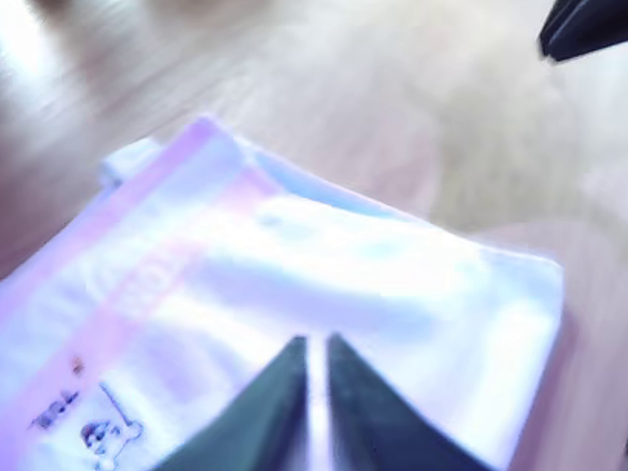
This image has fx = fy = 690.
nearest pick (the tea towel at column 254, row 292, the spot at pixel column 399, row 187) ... tea towel at column 254, row 292
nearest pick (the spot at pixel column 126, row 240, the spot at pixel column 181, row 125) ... spot at pixel column 126, row 240
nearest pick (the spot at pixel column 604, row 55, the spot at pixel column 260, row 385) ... spot at pixel column 260, row 385
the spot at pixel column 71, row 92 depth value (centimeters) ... 46
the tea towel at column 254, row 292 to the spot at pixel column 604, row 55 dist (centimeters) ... 35
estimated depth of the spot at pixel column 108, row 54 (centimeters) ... 50
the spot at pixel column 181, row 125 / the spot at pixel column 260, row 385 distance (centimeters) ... 36
